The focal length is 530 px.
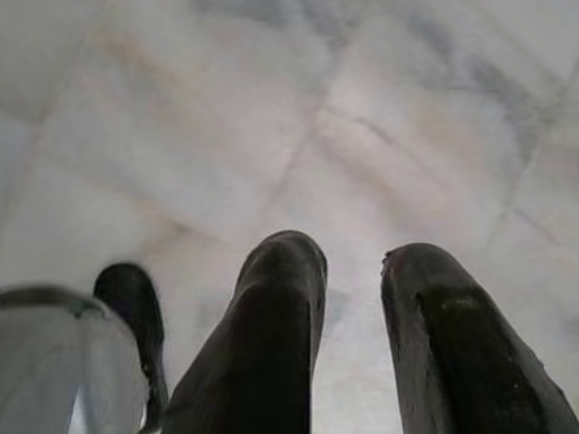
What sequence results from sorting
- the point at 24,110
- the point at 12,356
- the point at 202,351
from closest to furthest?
the point at 202,351
the point at 12,356
the point at 24,110

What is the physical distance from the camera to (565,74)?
71.6 centimetres

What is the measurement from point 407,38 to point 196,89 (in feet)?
0.909

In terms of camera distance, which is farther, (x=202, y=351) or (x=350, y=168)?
(x=350, y=168)

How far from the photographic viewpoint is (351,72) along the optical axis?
665 mm

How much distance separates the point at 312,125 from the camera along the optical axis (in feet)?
2.149

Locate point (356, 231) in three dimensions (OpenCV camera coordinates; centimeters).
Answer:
(8.3, 1.8, 65.7)

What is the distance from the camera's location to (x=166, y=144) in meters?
0.630

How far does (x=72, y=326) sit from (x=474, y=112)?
59.0 centimetres

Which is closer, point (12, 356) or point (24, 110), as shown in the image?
point (12, 356)

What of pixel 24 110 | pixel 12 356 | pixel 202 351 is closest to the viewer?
pixel 202 351

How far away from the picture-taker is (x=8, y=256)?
60.4 cm

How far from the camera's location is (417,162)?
67.1 cm

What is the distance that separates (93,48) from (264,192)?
25.6 cm

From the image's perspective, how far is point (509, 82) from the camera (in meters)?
0.696

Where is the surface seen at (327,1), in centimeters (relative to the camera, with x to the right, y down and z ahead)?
(4.7, -27.0, 66.5)

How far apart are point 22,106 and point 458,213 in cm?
53.8

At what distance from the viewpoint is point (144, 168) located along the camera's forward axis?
0.625 meters

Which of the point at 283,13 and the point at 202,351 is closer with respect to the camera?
the point at 202,351

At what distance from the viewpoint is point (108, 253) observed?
616mm

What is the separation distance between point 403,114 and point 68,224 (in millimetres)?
426

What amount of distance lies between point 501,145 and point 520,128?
0.038m

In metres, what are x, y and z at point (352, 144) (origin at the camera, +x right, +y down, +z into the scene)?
(0.078, -0.092, 0.661)
